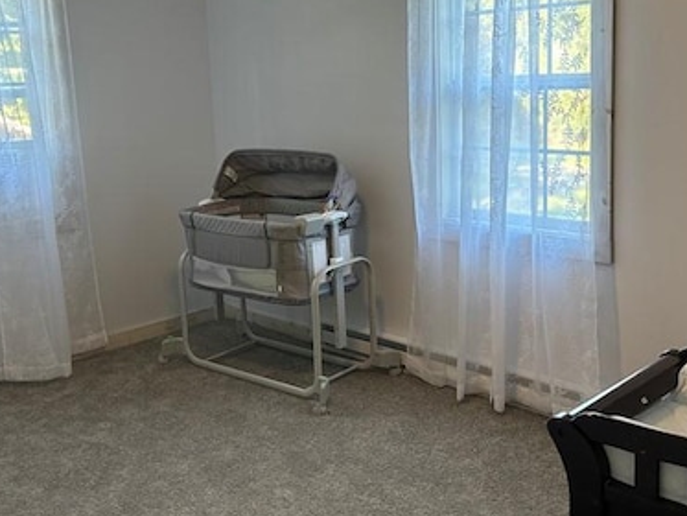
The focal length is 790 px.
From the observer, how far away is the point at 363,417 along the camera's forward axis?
3.46 m

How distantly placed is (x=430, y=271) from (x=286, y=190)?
2.99ft

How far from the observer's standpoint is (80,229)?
13.6ft

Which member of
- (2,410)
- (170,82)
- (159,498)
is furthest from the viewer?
(170,82)

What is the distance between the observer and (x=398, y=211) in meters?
3.91

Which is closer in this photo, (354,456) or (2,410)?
(354,456)

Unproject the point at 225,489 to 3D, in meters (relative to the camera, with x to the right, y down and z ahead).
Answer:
(-0.42, 0.81, 2.92)

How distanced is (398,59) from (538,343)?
1.44m

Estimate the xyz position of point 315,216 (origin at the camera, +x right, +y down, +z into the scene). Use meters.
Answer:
(-0.12, -0.19, 3.58)

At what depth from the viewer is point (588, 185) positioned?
3.07 metres

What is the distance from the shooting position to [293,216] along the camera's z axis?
392 centimetres

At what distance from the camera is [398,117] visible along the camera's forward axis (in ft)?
12.3

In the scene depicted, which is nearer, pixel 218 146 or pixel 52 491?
pixel 52 491

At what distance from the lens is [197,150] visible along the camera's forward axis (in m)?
4.69

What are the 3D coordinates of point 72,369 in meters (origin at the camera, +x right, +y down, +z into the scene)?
(-1.37, 0.55, 4.13)

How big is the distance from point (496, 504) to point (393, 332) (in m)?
1.47

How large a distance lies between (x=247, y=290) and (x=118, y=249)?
105 cm

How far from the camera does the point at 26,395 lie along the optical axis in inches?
151

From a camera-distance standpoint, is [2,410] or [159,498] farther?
[2,410]

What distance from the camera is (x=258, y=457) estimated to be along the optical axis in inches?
124

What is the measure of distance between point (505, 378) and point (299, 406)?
91 centimetres

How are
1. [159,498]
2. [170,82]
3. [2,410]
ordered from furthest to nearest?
[170,82], [2,410], [159,498]

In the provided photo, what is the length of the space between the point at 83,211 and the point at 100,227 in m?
0.20
